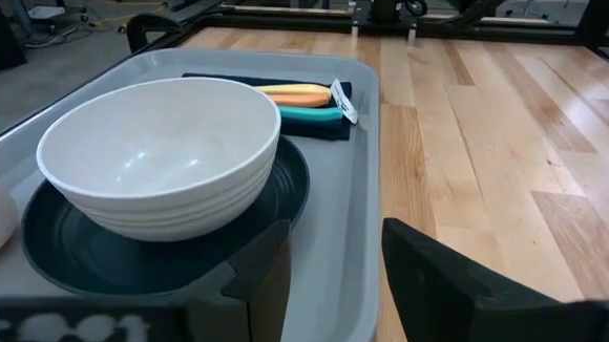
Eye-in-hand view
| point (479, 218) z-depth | 27.0 cm |
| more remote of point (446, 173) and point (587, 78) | point (587, 78) |
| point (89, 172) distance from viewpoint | 23.0 cm |
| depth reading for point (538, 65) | 53.5 cm |
